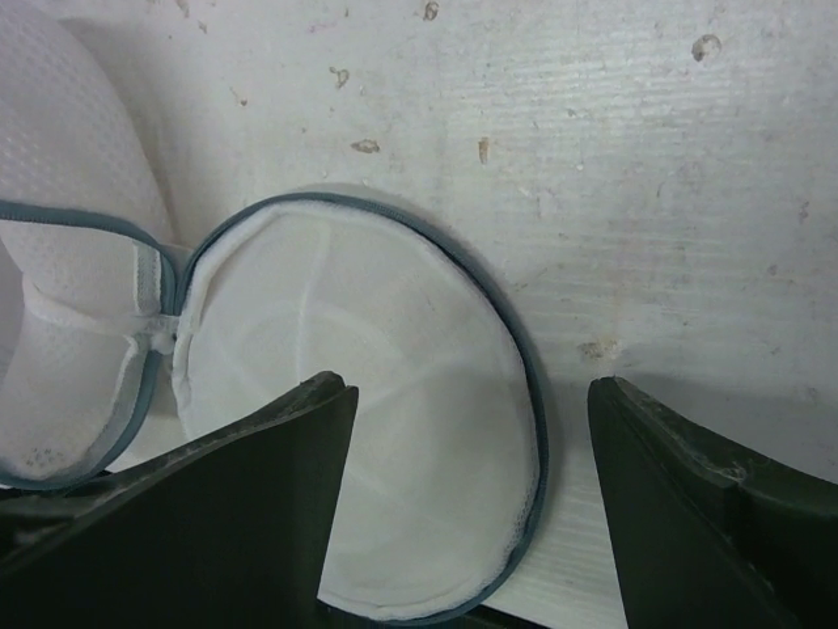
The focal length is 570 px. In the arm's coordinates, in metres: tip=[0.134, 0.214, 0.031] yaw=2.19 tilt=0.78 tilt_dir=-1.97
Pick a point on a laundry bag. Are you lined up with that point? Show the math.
Laundry bag: pixel (324, 285)
Spot straight below the gripper: (511, 354)
Offset right in the picture ≈ -0.073 m
Offset up in the picture ≈ 0.015 m
Picture right, in the arm's axes = (cos(yaw), sin(yaw)) = (cos(2.19), sin(2.19)) = (-0.580, 0.814)
Picture up, in the arm's axes = (-sin(yaw), cos(yaw)) = (-0.814, -0.580)
Move = offset right × picture right + offset up × picture up = -0.073 × (-0.580, 0.814) + 0.015 × (-0.814, -0.580) = (0.030, -0.068) m
Goal = tip + move = (0.134, 0.214) + (0.030, -0.068) = (0.164, 0.146) m
Length of the move = √(0.030² + (-0.068)²) = 0.074 m
Lined up (within 0.02 m)? 0.074 ≥ 0.02, so no
